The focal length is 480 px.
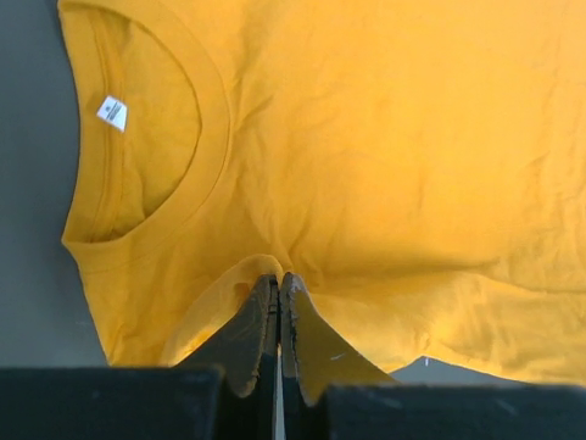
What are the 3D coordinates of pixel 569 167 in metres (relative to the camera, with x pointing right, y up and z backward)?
(0.296, 0.056, -0.517)

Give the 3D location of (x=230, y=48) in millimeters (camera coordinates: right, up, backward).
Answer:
(-41, 113, -314)

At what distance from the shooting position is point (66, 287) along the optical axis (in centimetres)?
28.1

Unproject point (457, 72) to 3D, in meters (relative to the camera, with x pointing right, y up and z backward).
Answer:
(0.145, 0.130, -0.425)

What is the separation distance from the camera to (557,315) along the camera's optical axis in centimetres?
51.0

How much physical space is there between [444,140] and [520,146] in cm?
10.6

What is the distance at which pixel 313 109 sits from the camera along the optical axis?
34.7cm

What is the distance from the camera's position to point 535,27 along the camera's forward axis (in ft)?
1.55

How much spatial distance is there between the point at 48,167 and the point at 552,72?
477mm

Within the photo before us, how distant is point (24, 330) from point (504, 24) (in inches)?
18.50

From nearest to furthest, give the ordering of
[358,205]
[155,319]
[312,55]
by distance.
[155,319]
[312,55]
[358,205]

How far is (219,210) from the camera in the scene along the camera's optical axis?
312mm

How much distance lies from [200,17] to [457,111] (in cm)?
24.3

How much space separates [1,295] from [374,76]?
11.87 inches

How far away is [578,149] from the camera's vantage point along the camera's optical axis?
1.712ft

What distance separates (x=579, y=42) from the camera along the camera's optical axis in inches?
20.07

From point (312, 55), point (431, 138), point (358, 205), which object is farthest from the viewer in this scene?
point (431, 138)

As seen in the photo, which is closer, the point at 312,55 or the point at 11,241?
the point at 11,241

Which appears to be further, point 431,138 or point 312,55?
point 431,138

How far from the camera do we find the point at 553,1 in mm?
485

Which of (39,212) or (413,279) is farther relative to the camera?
(413,279)

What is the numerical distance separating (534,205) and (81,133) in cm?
43.0

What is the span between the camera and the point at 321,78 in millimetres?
345
